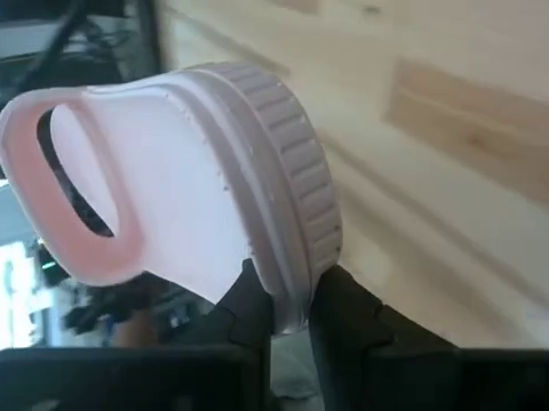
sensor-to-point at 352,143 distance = 258 mm.
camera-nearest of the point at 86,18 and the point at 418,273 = The point at 418,273.
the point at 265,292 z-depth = 83 mm.
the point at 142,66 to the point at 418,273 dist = 584 mm.
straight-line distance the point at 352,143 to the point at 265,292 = 194 mm.
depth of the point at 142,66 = 636 mm.
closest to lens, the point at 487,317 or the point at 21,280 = The point at 487,317.
